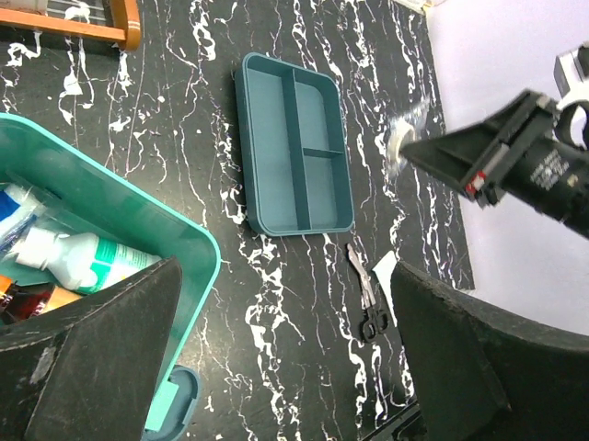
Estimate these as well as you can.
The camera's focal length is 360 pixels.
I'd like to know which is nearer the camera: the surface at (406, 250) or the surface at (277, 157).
the surface at (277, 157)
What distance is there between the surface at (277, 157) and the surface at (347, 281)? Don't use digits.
twenty centimetres
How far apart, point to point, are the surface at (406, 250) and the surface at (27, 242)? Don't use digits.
fifty-one centimetres
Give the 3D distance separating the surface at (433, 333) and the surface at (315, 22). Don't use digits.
fifty-four centimetres
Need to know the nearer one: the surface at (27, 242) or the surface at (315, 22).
the surface at (27, 242)
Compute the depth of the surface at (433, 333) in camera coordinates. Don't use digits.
ten centimetres
